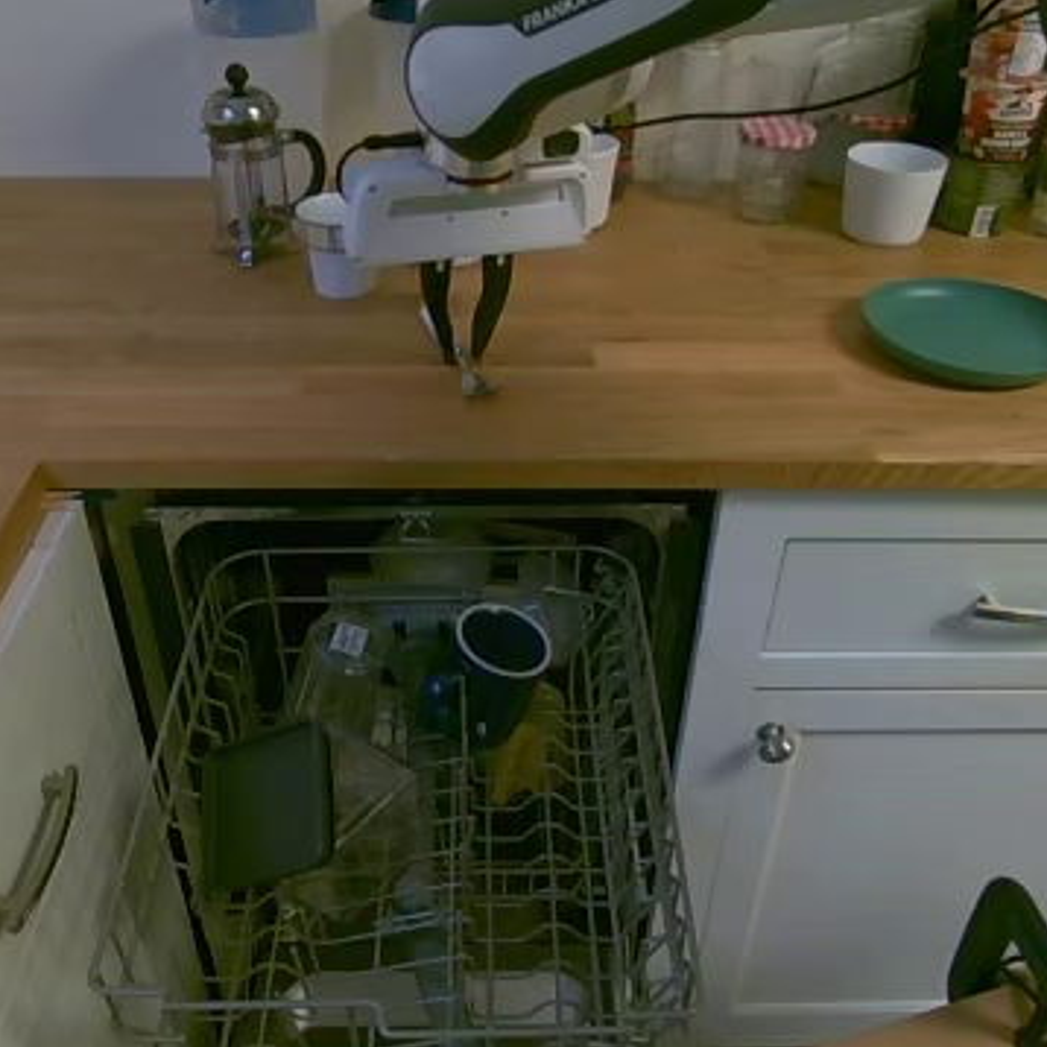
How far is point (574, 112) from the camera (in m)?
0.741
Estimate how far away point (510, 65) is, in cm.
67.1
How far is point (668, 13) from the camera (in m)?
0.605
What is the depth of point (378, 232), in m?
0.883
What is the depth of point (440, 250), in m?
0.908
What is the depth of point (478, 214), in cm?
89.8
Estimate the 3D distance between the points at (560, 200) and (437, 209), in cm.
10.0
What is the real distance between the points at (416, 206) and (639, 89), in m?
0.191
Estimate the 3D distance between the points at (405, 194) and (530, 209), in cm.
10.3
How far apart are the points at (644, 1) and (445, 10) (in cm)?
13.5
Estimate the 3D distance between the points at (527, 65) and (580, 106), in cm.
8.4
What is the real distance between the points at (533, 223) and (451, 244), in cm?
6.8
